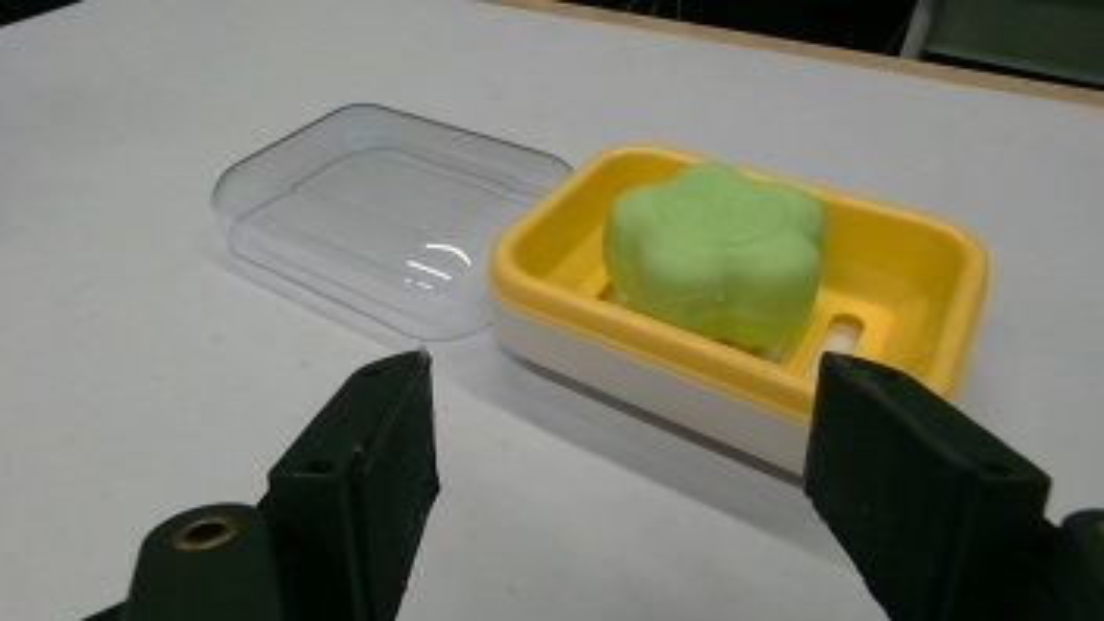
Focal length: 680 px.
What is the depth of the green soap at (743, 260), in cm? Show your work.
True size ≈ 6.0 cm
Edges: (610, 216), (816, 284)
Size in the image = sqrt((816 - 610)^2 + (284 - 216)^2) = 217 px
Distance = focal length * true size / size in the image = 680 * 6.0 / 217 = 18.8 cm
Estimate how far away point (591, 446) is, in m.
0.19
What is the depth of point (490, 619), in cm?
15.9
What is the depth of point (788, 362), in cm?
20.0
